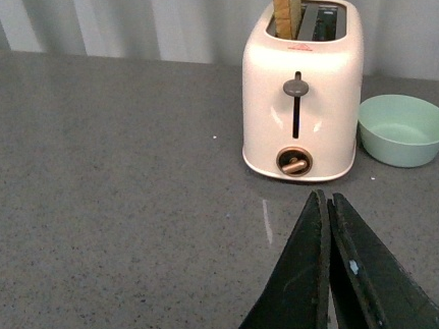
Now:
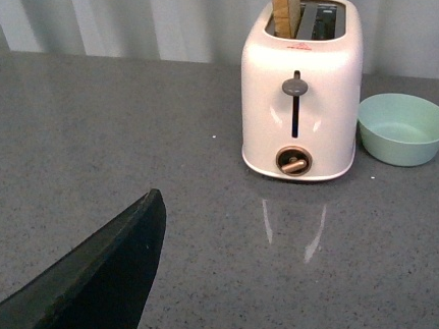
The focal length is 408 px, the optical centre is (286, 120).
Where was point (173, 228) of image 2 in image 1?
[174, 228]
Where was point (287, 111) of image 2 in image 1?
[288, 112]
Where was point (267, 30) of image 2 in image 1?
[268, 30]
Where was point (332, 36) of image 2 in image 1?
[333, 37]
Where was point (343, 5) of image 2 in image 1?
[344, 6]
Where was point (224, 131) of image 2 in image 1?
[225, 132]
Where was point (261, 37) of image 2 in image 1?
[262, 38]
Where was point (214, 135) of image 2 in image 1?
[215, 136]
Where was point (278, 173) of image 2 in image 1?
[279, 174]
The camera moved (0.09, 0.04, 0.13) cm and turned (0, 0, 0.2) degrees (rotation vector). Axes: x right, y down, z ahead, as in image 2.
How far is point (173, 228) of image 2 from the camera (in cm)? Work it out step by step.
Match in image 1: (174, 228)
Lens distortion: small
Without the rotation = (174, 228) rotated by (0, 0, -0.2) degrees = (174, 228)
Parallax in x = 174 - 173 = 1 px, too small to triangulate
Depth by eye ≈ 41.3 cm
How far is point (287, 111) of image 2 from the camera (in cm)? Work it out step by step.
Match in image 1: (288, 112)
Lens distortion: small
Without the rotation = (288, 112) rotated by (0, 0, -0.2) degrees = (288, 112)
Parallax in x = 288 - 287 = 1 px, too small to triangulate
Depth by eye ≈ 41.2 cm
